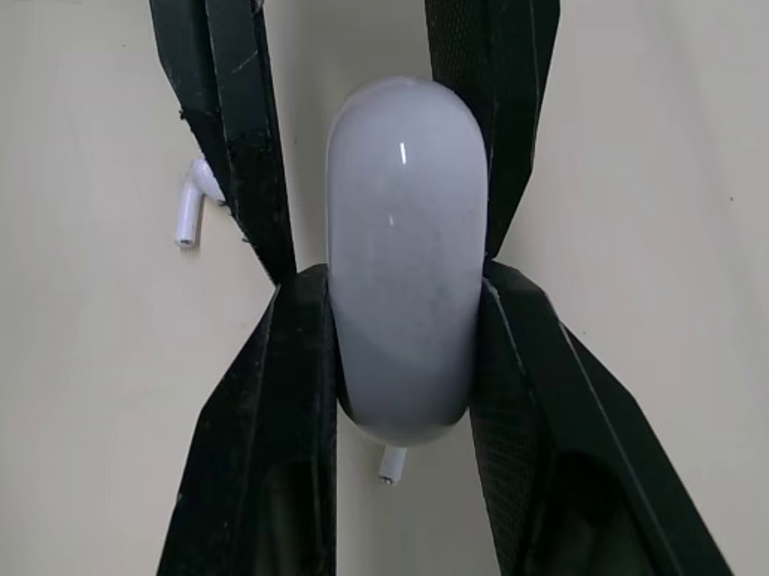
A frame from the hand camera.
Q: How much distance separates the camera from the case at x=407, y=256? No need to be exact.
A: 0.07 m
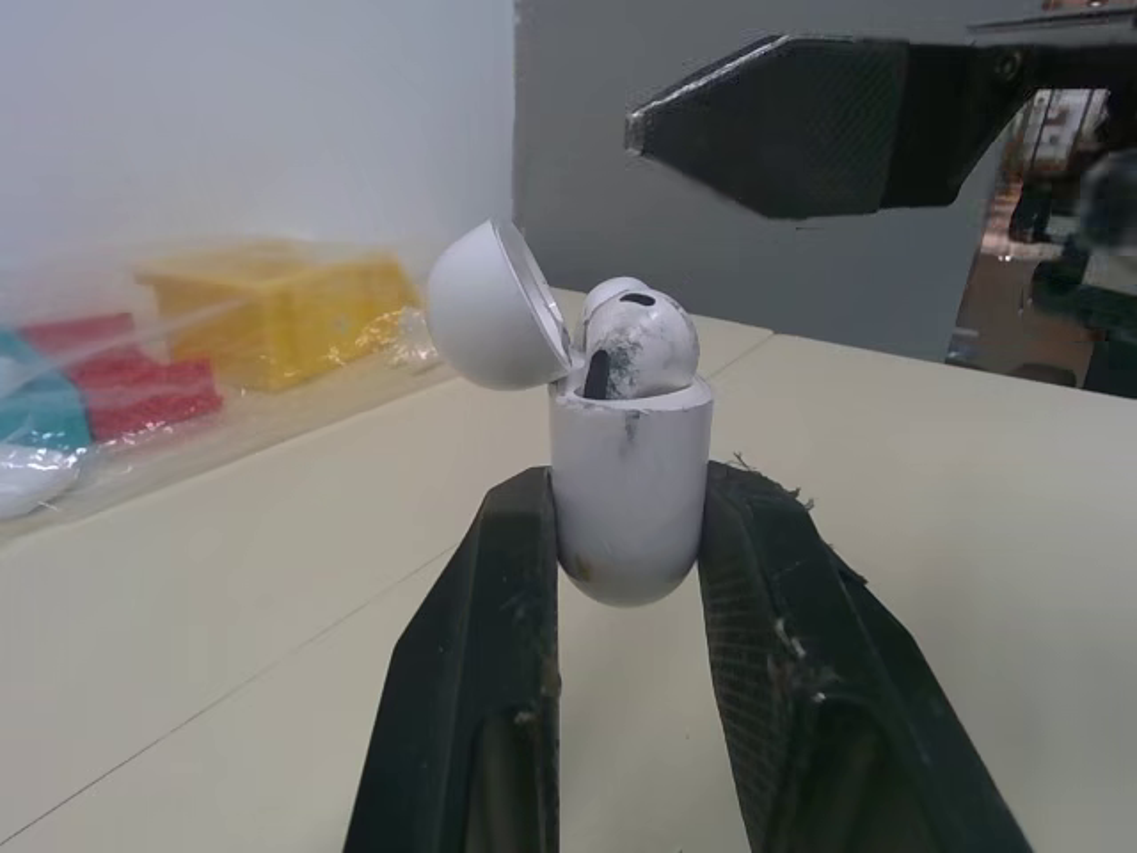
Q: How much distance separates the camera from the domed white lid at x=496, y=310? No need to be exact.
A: 0.08 m
